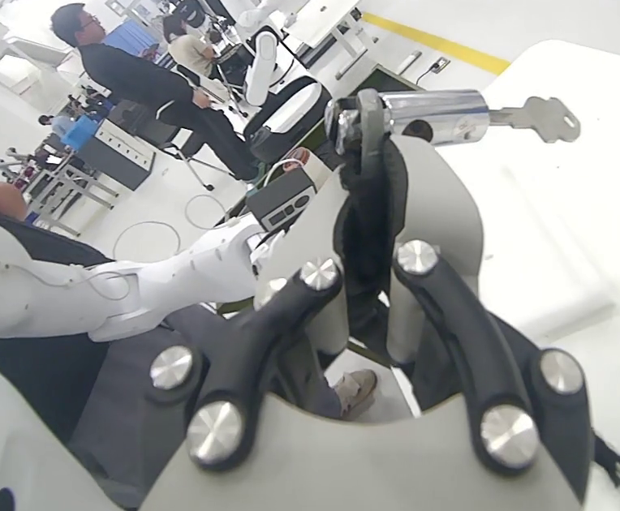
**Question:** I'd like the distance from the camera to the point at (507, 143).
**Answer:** ~59.4 cm.

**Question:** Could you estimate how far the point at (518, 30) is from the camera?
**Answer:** ~187.3 cm.

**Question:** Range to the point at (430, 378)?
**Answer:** ~8.6 cm.

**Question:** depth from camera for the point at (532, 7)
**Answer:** ~187.2 cm.

